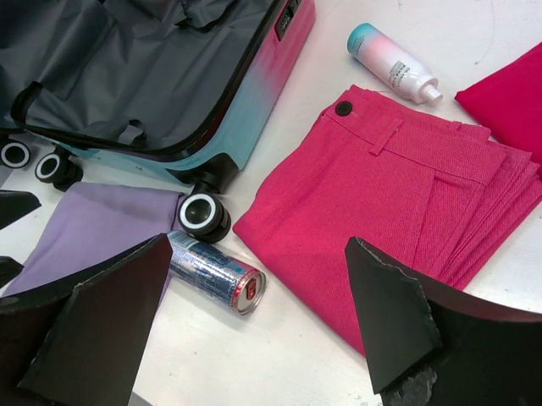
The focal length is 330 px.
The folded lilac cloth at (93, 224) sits 442 millimeters from the gripper's fingertips.
